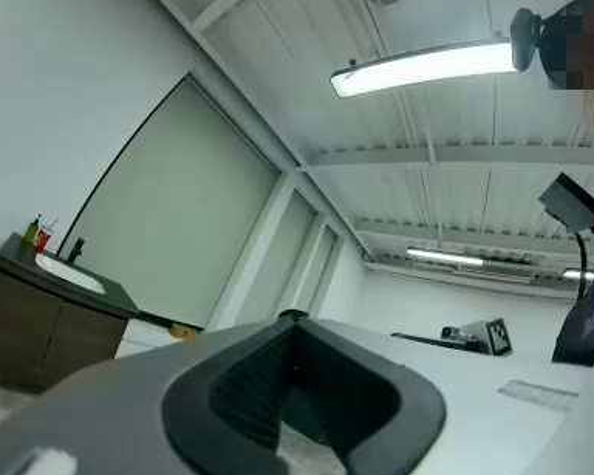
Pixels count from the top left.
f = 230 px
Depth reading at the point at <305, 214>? 3.39 metres.
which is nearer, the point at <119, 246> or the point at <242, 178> The point at <119, 246>.
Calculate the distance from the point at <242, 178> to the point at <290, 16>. 1.59 metres.
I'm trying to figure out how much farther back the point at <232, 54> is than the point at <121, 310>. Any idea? 0.53 metres.
